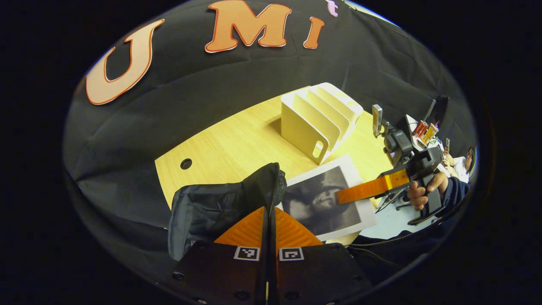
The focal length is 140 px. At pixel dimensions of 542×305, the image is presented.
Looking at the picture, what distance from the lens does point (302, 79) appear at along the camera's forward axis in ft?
2.623

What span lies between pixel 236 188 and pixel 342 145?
48.3 centimetres

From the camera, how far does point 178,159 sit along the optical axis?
506 millimetres

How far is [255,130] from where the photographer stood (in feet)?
2.021

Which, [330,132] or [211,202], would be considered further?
[330,132]

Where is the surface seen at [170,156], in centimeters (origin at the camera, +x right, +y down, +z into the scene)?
(-46.0, 1.7, 51.5)

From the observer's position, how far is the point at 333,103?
1.793 ft

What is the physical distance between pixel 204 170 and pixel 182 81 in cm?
38.9

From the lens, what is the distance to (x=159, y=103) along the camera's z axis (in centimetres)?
34.7

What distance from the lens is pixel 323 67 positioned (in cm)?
68.6

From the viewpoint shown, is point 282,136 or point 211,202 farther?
point 282,136

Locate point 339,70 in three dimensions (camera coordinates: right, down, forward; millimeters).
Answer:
(471, -639, 700)

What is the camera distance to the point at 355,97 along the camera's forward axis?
1010 millimetres

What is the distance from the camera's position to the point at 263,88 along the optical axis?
26.12 inches

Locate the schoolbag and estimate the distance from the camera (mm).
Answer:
(217, 209), 317 mm

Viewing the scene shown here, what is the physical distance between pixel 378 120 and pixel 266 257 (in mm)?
384

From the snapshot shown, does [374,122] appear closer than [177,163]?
Yes

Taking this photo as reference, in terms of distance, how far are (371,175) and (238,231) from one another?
1.874ft

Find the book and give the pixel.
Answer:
(325, 200)
